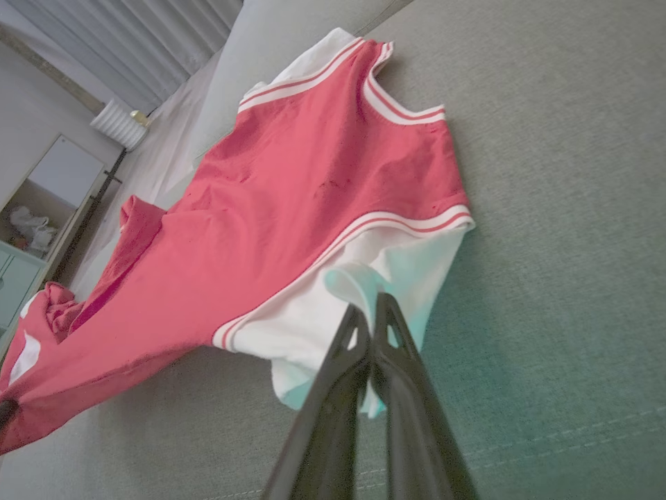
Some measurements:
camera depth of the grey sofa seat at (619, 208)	14.5cm
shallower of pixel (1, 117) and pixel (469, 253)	pixel (469, 253)
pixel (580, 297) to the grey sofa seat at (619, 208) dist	4.7cm
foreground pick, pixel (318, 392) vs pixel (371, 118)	pixel (318, 392)
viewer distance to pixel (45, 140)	290.8cm
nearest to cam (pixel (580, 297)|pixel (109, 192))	pixel (580, 297)
